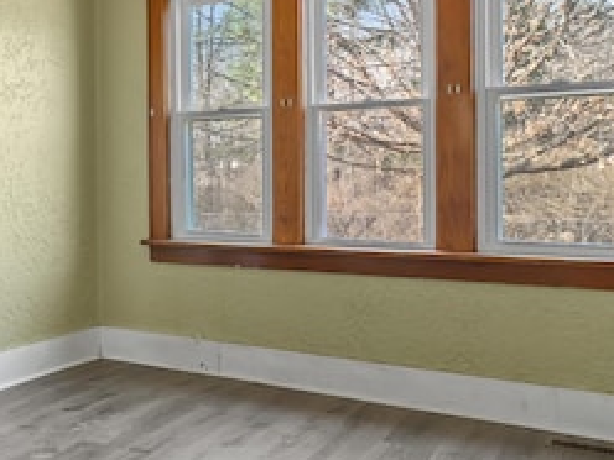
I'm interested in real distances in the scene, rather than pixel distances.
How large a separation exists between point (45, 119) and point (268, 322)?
5.43 ft

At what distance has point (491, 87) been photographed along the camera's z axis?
347 centimetres

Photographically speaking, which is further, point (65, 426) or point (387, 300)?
point (387, 300)

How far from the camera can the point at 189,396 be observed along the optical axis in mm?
3605

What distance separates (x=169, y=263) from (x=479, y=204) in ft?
5.52

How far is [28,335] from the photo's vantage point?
3.75 metres

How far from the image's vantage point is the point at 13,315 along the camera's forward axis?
3637 millimetres

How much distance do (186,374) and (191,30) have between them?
6.43 feet

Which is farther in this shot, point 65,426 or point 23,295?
point 23,295

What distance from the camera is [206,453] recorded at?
9.48 feet

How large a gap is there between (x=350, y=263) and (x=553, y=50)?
130 centimetres

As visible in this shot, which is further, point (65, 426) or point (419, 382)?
point (419, 382)

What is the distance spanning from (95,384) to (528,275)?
2.13 meters

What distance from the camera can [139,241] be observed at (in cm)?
420

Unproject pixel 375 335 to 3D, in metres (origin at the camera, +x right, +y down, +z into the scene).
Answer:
(0.28, 0.50, 3.71)

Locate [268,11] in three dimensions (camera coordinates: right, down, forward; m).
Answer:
(-0.22, -1.18, 3.85)

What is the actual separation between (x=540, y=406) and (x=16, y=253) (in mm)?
2553

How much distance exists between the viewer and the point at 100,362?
4200mm

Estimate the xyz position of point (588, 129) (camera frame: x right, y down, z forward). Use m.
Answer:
(1.12, -0.44, 3.37)

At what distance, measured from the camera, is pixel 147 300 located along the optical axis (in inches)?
166

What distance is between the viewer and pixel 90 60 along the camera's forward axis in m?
4.19
